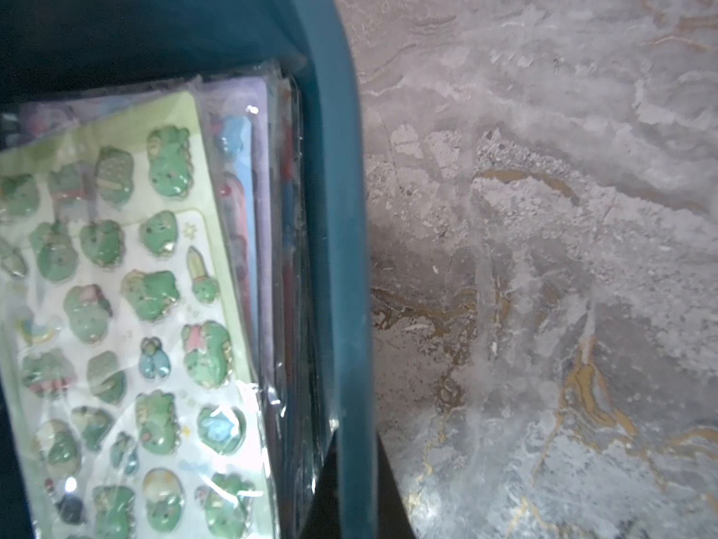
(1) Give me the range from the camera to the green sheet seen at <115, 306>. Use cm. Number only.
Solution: 9.2
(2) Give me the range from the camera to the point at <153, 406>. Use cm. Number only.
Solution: 9.2
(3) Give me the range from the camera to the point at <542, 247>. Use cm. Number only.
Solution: 12.6
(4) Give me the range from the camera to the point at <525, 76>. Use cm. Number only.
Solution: 12.9
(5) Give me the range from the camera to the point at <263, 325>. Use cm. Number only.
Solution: 8.5
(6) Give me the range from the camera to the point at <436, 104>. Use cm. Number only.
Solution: 13.8
